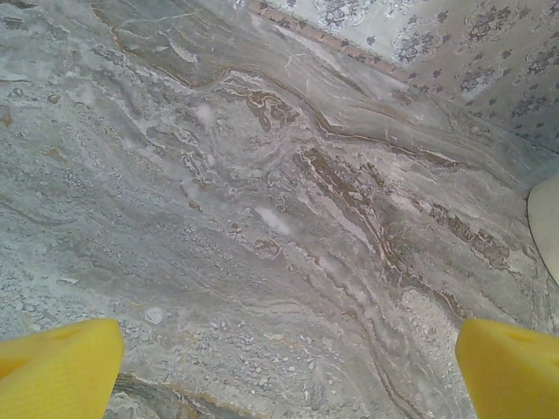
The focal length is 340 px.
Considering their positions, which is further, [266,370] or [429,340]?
[429,340]

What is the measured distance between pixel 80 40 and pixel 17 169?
127 mm

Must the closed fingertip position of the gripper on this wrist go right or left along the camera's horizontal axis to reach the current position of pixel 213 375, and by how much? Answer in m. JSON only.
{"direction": "left", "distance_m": 0.045}

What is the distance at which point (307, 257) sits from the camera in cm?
28.0

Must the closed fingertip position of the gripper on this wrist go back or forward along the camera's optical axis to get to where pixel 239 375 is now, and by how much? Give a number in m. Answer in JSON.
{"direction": "forward", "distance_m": 0.127}

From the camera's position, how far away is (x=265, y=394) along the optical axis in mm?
221

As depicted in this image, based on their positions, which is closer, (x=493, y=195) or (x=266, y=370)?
(x=266, y=370)

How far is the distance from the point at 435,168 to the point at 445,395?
0.246 meters

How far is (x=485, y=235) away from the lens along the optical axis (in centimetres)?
39.7

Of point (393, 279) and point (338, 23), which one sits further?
point (338, 23)

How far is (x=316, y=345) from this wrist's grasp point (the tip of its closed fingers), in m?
0.172

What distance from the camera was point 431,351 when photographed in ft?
0.960

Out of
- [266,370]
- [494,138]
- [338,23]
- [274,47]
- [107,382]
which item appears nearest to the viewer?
[107,382]

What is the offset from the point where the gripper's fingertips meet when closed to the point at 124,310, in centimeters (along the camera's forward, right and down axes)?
(11.5, -9.8, 2.6)

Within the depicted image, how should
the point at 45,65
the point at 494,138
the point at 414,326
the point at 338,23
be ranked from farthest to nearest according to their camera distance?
the point at 494,138 > the point at 338,23 > the point at 414,326 > the point at 45,65

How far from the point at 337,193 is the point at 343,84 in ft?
0.511

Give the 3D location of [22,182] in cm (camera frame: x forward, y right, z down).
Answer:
(21.3, -16.4, -1.7)

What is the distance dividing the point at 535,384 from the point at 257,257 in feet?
0.679

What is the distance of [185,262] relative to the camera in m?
0.236

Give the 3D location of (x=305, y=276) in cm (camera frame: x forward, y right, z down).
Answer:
(27.1, 1.7, 5.2)

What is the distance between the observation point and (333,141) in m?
0.352

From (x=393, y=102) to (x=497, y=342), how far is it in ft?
1.321

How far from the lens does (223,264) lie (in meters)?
0.247

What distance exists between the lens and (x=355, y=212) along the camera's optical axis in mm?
323

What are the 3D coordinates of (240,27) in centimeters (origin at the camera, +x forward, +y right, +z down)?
(36.7, -4.7, -19.7)

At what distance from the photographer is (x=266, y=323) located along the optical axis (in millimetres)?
242
